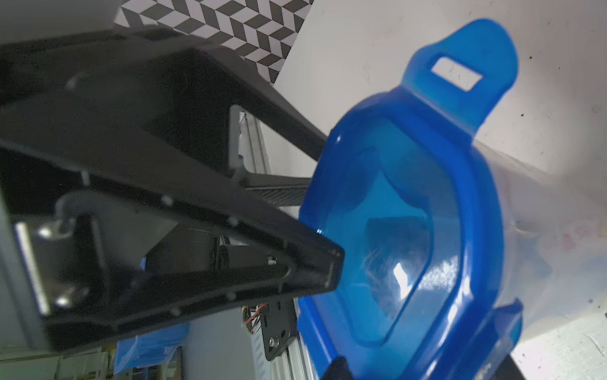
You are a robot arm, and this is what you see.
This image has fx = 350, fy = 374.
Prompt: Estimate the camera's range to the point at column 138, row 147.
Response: 99 mm

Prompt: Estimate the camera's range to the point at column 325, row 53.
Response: 437 mm

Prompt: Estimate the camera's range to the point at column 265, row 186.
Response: 164 mm

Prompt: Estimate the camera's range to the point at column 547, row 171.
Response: 180 mm

